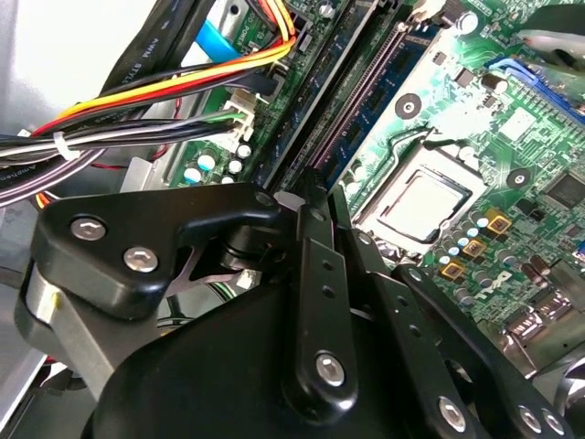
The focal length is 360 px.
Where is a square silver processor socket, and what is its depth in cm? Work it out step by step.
Location: (421, 200)
Edges: (386, 240), (457, 159)
Apparent span = √((457 - 386)² + (240 - 159)²) = 108 px
True span ≈ 5.4 cm
Distance = focal length · true span / apparent span = 360 · 5.4 / 108 = 18.0 cm
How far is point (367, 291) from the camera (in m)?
0.103
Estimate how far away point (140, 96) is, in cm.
10.7
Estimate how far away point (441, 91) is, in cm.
15.9
